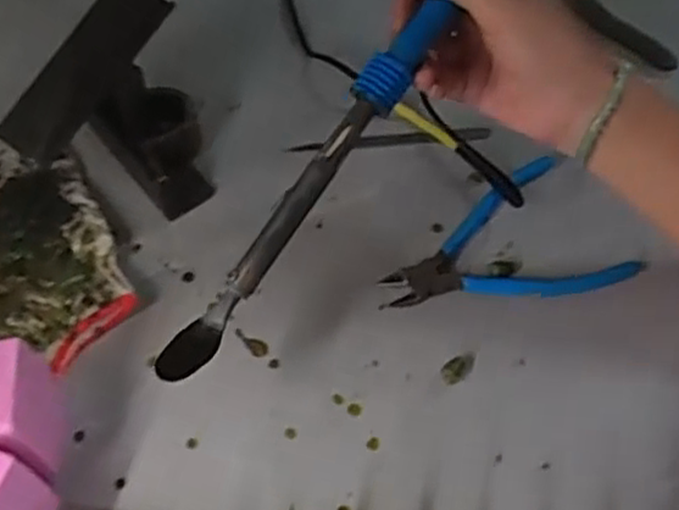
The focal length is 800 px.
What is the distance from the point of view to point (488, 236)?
0.510 meters

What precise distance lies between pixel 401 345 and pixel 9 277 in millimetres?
259

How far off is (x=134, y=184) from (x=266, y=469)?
9.23 inches

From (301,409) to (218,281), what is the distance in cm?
10.6

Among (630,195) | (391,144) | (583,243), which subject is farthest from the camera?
(391,144)

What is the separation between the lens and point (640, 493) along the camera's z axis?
41.7cm

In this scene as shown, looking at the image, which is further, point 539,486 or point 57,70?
point 57,70

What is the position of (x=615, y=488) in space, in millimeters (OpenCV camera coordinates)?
(142, 120, 418)

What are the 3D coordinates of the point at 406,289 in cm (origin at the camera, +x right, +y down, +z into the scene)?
(4.1, 2.1, 49.1)

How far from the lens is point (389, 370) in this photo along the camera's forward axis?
467 mm

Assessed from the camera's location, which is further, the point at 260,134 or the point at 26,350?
the point at 260,134

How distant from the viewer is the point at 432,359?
1.540 feet

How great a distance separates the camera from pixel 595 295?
1.572 feet

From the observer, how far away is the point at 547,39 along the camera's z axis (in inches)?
16.36

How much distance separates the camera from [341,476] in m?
0.436

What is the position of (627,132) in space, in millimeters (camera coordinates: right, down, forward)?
(152, -65, 423)

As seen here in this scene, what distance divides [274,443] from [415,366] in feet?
0.301

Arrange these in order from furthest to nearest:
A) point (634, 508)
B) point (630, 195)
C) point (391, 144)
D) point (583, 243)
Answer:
point (391, 144)
point (583, 243)
point (630, 195)
point (634, 508)

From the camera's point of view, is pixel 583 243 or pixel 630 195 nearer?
pixel 630 195

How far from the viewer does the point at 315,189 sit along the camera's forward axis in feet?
1.343

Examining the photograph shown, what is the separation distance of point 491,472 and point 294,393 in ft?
0.385

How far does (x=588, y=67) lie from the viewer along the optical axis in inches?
16.50

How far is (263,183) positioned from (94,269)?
0.426 feet
